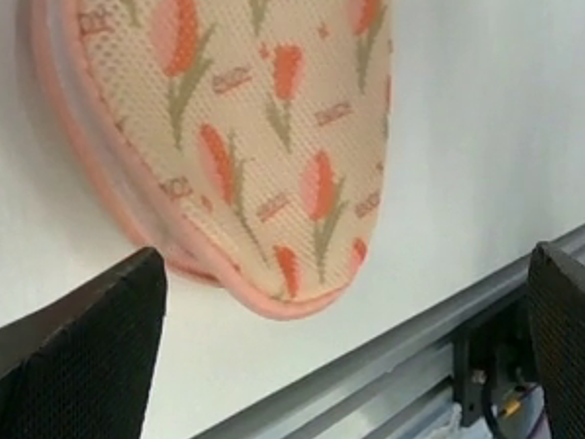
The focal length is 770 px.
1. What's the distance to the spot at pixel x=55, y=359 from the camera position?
0.099m.
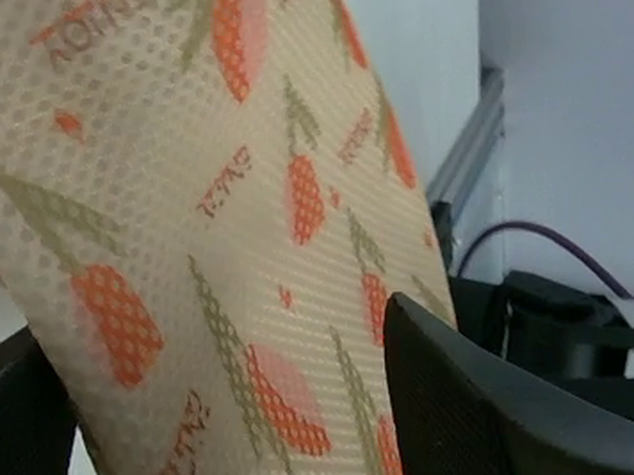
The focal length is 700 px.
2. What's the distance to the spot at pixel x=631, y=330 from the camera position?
0.445m.
